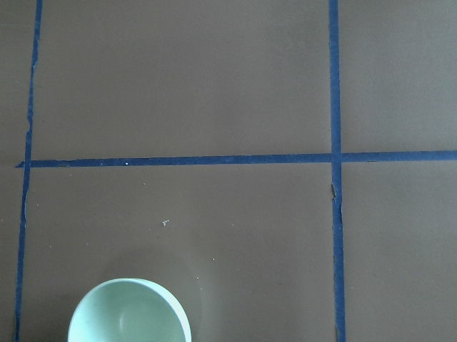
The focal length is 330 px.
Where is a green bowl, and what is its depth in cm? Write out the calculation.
Location: (123, 310)
Endpoints: (75, 310), (183, 310)
Apparent size = 183 − 75 = 108 px
Actual size ≈ 12.0 cm
Depth = focal length × actual size ÷ apparent size = 330 × 12.0 ÷ 108 = 36.7 cm
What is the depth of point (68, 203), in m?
0.43
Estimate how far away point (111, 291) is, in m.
0.37
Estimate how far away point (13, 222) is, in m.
0.45
